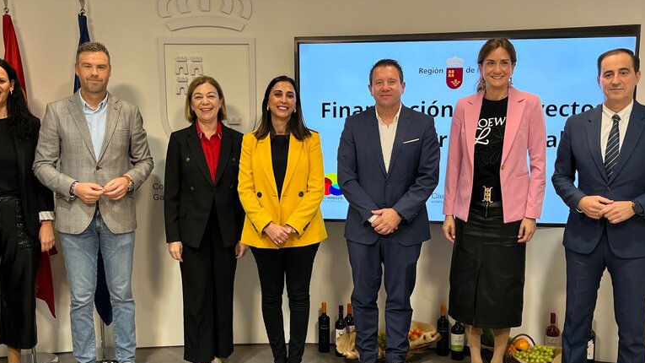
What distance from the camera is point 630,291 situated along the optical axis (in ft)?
8.86

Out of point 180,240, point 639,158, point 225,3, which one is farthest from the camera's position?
point 225,3

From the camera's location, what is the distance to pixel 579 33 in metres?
3.31

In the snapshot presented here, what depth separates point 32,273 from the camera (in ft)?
10.1

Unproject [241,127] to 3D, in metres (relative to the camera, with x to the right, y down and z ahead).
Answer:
(-0.54, -0.36, 3.79)

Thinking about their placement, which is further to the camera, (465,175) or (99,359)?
(99,359)

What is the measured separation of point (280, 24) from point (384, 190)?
4.73ft

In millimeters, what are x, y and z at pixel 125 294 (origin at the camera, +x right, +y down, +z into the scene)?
(-1137, 648, 3230)

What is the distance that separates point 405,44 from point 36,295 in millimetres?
2813

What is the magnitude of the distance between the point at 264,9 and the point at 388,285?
1962mm

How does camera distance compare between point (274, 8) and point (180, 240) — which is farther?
point (274, 8)

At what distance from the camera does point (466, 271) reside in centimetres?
302

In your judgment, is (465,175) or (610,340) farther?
(610,340)

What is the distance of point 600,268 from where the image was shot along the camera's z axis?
281 cm

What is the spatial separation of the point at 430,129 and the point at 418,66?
0.66 meters

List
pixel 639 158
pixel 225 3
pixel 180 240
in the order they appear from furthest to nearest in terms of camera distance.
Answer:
pixel 225 3 → pixel 180 240 → pixel 639 158

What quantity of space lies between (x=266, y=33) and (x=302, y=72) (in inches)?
16.7

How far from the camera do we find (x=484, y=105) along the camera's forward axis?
9.73 feet

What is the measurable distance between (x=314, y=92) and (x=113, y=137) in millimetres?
1248

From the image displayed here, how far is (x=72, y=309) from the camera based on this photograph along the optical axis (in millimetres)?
3151

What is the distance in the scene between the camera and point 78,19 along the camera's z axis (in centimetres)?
351

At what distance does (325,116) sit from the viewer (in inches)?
142

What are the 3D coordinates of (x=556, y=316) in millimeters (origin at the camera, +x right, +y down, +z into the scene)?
(1533, 886, 3725)
